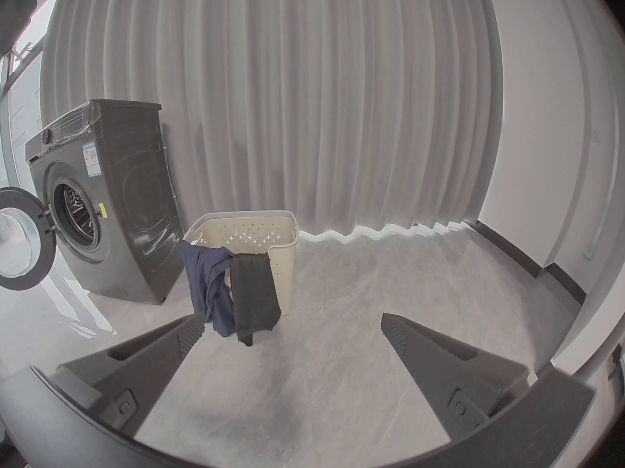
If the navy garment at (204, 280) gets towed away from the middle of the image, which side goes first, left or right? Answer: left
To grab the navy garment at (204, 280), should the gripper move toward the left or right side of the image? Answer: left
